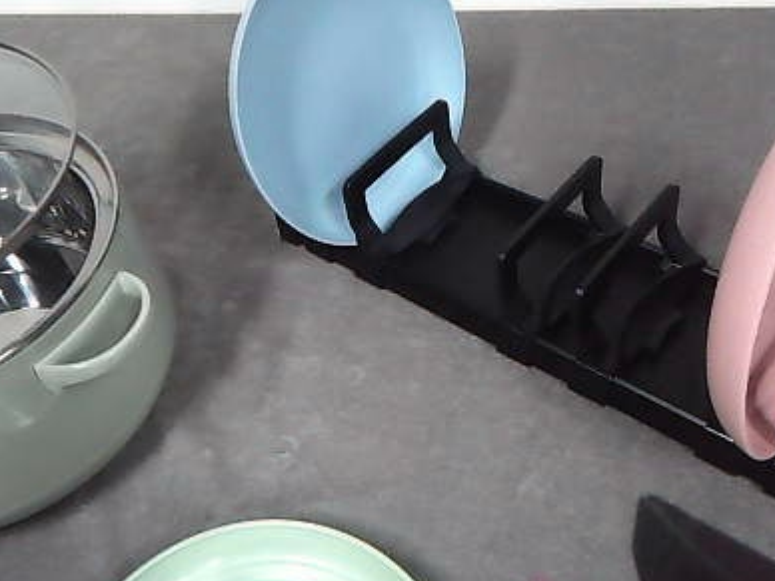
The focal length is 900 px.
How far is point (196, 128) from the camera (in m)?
0.763
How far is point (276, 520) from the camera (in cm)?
48.0
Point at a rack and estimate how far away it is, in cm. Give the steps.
Position in the image: (594, 300)
Edges: (570, 386), (676, 187)
Span in pixels = sqrt((676 - 570)^2 + (386 - 187)^2) = 225 px
Actual span: about 13.0 cm
Depth = focal length * actual span / span in pixels = 900 * 13.0 / 225 = 52.0 cm
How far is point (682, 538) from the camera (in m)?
0.098
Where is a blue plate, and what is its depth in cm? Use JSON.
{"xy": [350, 44], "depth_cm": 60.3}
